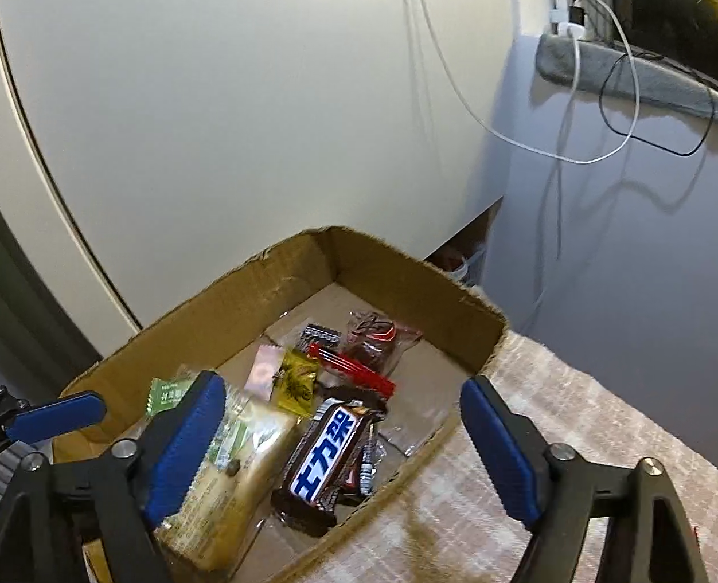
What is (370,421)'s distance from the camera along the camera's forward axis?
0.575 feet

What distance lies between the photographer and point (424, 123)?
1.259 ft

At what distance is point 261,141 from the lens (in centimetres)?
26.0

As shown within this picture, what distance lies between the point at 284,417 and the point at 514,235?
63.3 centimetres

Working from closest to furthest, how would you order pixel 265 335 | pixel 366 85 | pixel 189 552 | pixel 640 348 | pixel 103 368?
pixel 189 552
pixel 103 368
pixel 265 335
pixel 366 85
pixel 640 348

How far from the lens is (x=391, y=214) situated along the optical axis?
424 millimetres

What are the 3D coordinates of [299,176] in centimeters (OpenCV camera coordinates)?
(-5.3, -10.4, 30.3)

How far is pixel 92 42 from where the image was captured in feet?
0.420

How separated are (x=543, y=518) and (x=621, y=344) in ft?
2.350

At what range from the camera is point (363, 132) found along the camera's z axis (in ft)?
1.079

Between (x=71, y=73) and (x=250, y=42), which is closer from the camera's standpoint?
(x=71, y=73)

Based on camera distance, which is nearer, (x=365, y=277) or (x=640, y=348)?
(x=365, y=277)

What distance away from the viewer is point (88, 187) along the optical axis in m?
0.176

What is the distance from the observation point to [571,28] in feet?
1.368

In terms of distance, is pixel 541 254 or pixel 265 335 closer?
pixel 265 335

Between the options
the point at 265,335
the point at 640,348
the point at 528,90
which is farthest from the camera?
the point at 640,348

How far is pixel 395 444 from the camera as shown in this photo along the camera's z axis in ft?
0.655

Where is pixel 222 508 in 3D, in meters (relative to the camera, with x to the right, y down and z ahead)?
(-0.068, 0.112, 0.146)

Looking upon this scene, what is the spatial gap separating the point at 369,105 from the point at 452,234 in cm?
29.2

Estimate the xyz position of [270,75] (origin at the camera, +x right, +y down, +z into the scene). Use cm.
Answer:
(-6.7, -16.9, 23.2)

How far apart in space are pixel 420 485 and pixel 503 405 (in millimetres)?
120

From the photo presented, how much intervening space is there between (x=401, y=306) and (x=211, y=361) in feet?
0.490

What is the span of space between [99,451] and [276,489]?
5.79 inches
